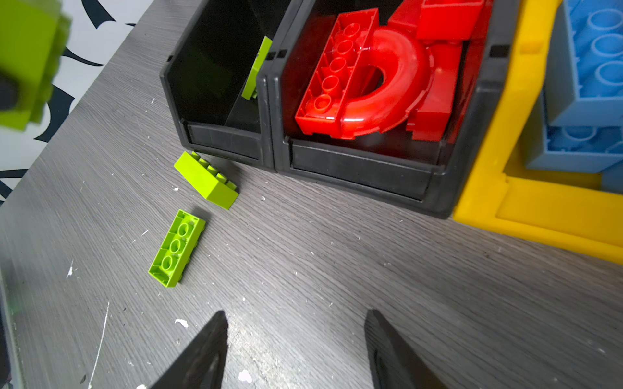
- gripper-frame offset to the red arch at (404, 67): 7.3 cm to the right; 9.4 cm up; 10.4 cm forward.
